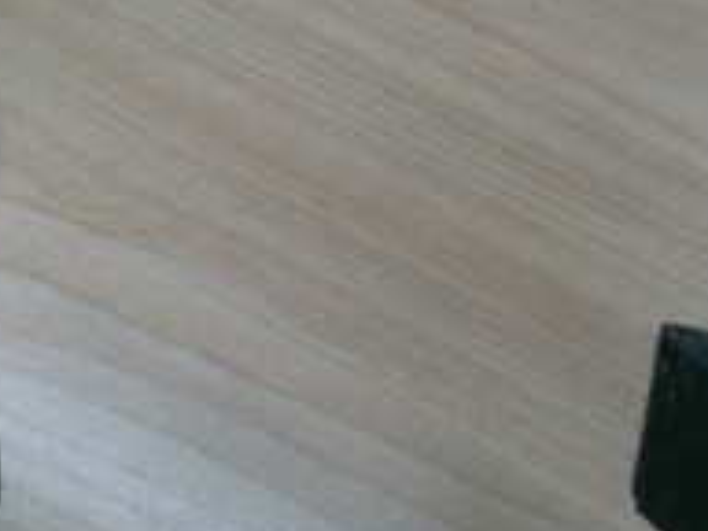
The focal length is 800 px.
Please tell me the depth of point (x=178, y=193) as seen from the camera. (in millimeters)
About 150mm.

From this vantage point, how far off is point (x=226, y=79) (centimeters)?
16.7cm, roughly.

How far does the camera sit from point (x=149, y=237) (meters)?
The depth is 0.144m.

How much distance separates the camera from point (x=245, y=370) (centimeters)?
The camera is 13.3cm from point (x=245, y=370).

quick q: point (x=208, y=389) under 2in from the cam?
No

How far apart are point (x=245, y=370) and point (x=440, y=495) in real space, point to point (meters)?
The distance is about 0.037m.

